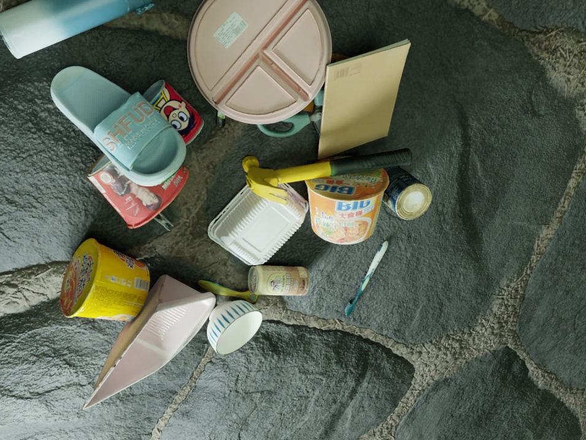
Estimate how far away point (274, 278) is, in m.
1.090
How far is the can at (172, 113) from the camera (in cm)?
90.1
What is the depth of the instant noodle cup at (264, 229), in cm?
104.8
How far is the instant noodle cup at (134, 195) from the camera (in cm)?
90.0
